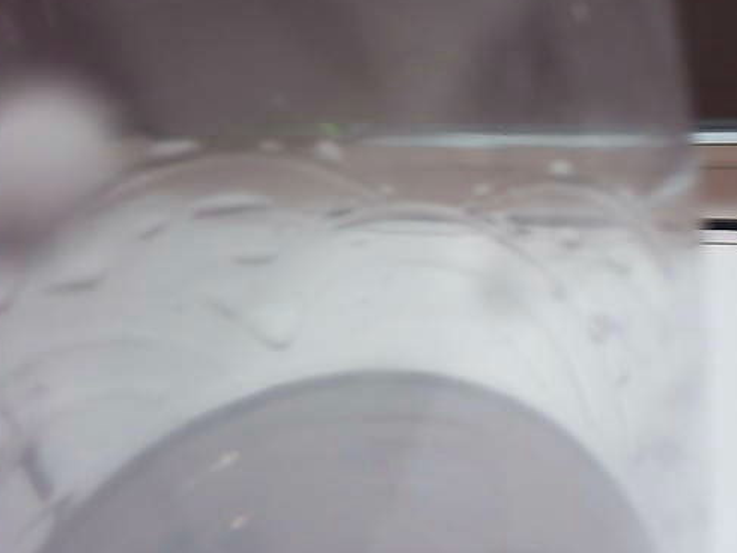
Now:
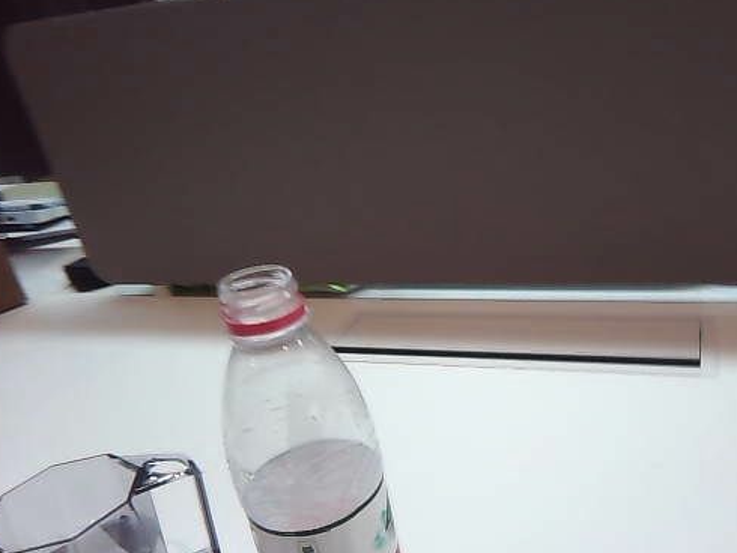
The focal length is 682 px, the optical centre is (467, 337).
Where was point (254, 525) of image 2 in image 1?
out of view
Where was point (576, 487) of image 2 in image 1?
out of view
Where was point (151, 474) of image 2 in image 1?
out of view
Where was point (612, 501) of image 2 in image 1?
out of view
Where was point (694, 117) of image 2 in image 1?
out of view
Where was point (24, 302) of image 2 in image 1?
out of view
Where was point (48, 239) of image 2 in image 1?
out of view
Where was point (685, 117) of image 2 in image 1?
out of view
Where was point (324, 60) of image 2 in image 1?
out of view
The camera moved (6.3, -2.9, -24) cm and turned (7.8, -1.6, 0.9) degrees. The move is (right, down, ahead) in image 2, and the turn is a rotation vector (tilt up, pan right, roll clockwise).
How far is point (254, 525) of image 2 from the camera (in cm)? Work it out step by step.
Same point in image 1: out of view, so can't triangulate
Depth ≈ 29.0 cm
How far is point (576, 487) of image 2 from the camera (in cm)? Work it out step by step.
Same point in image 1: out of view, so can't triangulate
Depth ≈ 47.5 cm
